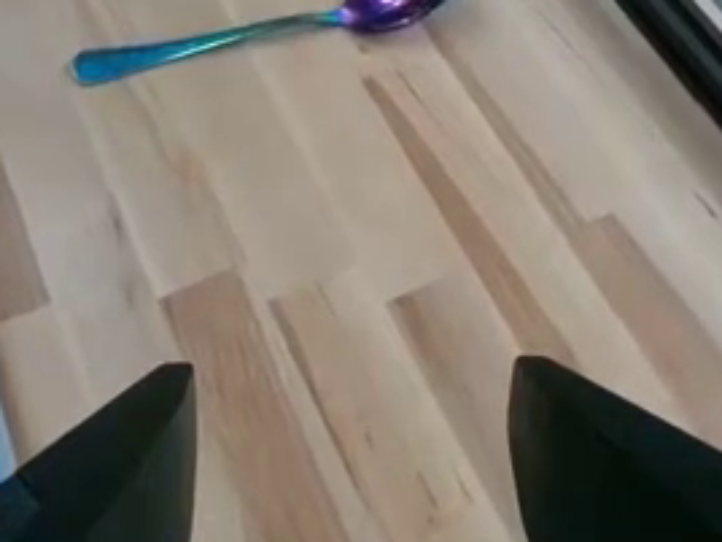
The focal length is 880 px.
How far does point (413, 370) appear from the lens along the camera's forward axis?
1.241ft

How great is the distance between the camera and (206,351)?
0.377 meters

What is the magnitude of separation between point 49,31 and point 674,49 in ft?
1.044

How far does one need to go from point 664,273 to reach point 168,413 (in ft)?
1.146

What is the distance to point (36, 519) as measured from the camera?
0.211ft

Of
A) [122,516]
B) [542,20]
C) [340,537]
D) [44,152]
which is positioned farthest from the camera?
[542,20]

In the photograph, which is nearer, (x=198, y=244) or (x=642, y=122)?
(x=198, y=244)

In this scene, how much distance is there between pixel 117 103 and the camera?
42.9 cm

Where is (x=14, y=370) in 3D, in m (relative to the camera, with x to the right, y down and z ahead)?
(-0.151, 0.043, 0.369)

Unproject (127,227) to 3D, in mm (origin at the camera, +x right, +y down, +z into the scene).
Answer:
(-109, -20, 400)

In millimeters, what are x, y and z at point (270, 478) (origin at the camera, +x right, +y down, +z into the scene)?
(-37, 84, 356)

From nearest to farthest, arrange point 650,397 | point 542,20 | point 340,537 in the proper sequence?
point 340,537 < point 650,397 < point 542,20

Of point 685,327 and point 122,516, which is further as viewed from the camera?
point 685,327

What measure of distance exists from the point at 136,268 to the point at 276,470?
0.366 feet

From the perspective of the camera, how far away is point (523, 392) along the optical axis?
0.338 feet

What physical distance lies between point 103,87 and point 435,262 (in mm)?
189

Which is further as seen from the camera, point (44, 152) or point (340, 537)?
point (44, 152)

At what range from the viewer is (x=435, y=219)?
1.341 feet

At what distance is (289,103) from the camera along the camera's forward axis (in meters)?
0.433

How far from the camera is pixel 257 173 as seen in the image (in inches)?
16.34

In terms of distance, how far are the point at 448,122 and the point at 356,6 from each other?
7.8cm

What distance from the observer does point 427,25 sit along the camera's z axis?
17.94 inches
